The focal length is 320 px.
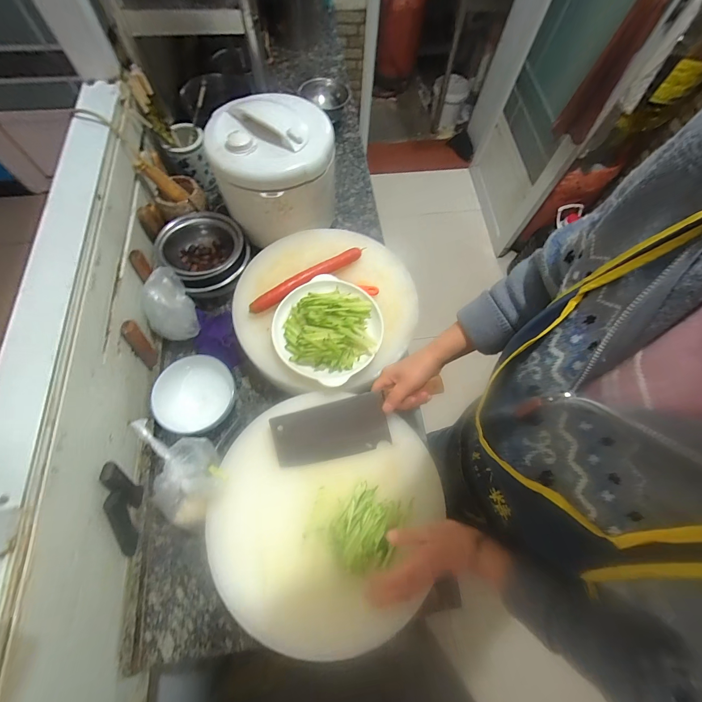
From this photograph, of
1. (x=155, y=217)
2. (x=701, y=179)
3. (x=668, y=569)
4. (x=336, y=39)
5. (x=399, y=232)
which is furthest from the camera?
(x=399, y=232)

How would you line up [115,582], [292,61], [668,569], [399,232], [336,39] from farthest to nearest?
[399,232] > [336,39] > [292,61] > [115,582] > [668,569]

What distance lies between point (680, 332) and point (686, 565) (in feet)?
0.43

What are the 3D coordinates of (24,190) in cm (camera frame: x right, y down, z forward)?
(-188.5, -92.5, 183.9)

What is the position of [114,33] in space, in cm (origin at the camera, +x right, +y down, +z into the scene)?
(-47.7, -64.0, 64.3)

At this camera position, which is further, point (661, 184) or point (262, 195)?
point (262, 195)

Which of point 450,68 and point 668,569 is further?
point 450,68

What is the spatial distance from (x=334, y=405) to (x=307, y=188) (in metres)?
0.43

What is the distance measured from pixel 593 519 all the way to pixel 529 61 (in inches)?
77.84

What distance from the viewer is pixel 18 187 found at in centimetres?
181.1

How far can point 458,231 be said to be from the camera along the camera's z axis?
201.0cm

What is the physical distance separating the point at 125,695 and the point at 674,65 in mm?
2055

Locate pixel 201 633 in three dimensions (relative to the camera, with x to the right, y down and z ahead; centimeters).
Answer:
(-24.2, 45.8, 51.6)

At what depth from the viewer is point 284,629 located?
437 millimetres

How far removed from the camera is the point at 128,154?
652 millimetres

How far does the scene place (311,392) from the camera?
57.5 cm

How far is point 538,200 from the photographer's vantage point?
1.43 metres

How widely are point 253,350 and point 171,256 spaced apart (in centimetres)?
33.8

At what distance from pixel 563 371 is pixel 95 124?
2.920 ft

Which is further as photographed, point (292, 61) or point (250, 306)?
point (292, 61)

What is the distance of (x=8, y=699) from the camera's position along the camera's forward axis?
1.107 feet

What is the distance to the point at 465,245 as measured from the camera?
202.5 cm

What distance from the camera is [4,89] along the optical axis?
1411 mm
